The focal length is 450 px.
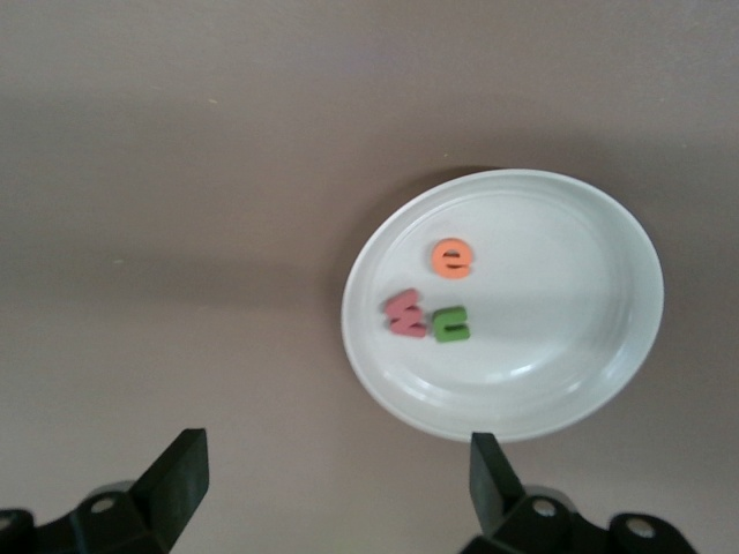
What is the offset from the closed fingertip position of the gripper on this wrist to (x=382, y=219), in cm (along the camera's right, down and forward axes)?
(1.7, -9.7, 12.1)

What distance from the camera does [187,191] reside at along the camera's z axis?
0.934ft

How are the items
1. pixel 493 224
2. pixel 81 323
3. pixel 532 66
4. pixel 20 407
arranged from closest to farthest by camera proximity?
pixel 532 66 < pixel 493 224 < pixel 81 323 < pixel 20 407

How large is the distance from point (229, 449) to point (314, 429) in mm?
82

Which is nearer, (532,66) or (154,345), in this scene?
(532,66)

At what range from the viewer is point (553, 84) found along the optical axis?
24.3 centimetres

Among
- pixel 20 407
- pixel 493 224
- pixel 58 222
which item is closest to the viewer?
pixel 493 224

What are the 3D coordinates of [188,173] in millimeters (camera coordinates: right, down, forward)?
(-115, -66, 280)

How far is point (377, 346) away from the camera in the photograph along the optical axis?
0.31m

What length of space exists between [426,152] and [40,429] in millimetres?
404

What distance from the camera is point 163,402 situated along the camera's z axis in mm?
365

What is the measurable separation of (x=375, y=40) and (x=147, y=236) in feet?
0.63

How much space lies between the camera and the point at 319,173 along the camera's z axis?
0.899 ft

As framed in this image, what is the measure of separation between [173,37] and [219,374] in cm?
23.3

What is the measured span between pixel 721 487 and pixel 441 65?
396mm

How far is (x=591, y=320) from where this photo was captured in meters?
0.30

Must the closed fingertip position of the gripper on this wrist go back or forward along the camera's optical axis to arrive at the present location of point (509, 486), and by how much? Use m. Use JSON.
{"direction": "back", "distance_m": 0.049}

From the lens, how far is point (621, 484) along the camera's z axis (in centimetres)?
36.8

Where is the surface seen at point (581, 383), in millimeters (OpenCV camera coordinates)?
(146, 74, 312)

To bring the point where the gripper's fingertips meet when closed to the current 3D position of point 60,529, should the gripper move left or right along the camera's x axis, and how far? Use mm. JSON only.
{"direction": "left", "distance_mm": 61}

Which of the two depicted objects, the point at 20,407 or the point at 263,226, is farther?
the point at 20,407

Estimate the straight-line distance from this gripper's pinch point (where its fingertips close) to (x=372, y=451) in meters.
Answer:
0.23

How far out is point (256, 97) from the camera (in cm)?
25.7

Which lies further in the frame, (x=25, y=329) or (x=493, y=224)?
(x=25, y=329)

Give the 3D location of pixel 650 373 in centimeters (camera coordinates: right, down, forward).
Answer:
(20.0, 6.8, 31.9)

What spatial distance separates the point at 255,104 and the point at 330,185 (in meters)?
0.06

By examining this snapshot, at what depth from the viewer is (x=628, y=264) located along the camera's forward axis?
0.880 ft
